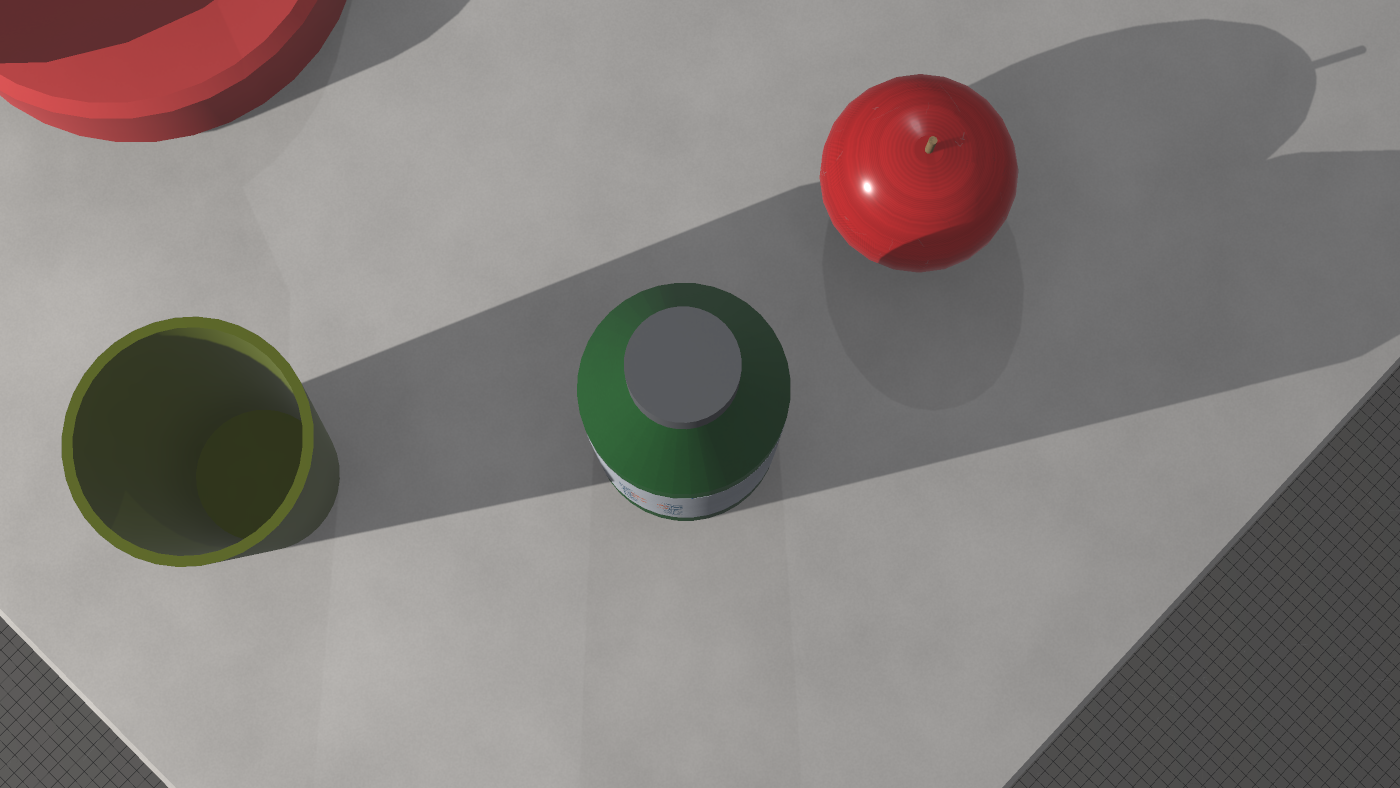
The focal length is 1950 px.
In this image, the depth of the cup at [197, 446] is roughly 61.6 centimetres.
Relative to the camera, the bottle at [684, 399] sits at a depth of 49.4 centimetres.
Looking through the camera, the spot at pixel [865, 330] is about 63.1 centimetres away.
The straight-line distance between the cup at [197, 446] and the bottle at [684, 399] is 19.8 centimetres.
